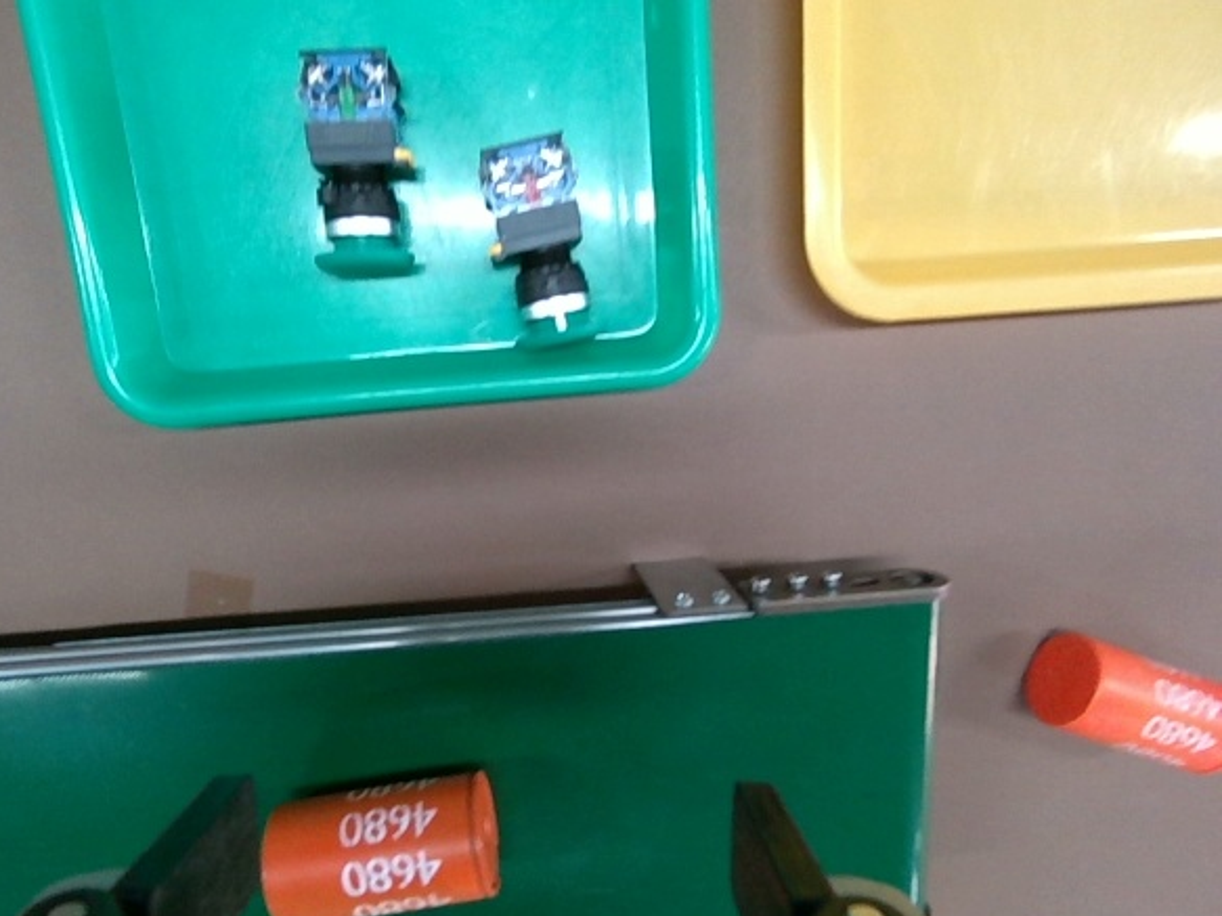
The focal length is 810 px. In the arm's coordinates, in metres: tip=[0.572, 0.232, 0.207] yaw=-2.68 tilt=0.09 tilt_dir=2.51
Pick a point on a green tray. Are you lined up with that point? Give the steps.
Green tray: pixel (219, 323)
Spot straight below the gripper: (509, 547)
Offset right in the image ≈ -0.120 m
Offset up in the image ≈ 0.102 m
Image right, in the arm's axes = (cos(yaw), sin(yaw)) = (cos(-2.68), sin(-2.68)) = (-0.895, -0.445)
Image up, in the arm's axes = (-sin(yaw), cos(yaw)) = (0.445, -0.895)
Move = offset right · image right + offset up · image up = -0.120 · (-0.895, -0.445) + 0.102 · (0.445, -0.895) = (0.153, -0.038) m
New position = tip + move = (0.572, 0.232) + (0.153, -0.038) = (0.725, 0.194) m
Length of the move = √(0.153² + (-0.038)²) = 0.158 m
Lined up (within 0.02 m)? 0.158 ≥ 0.02, so no
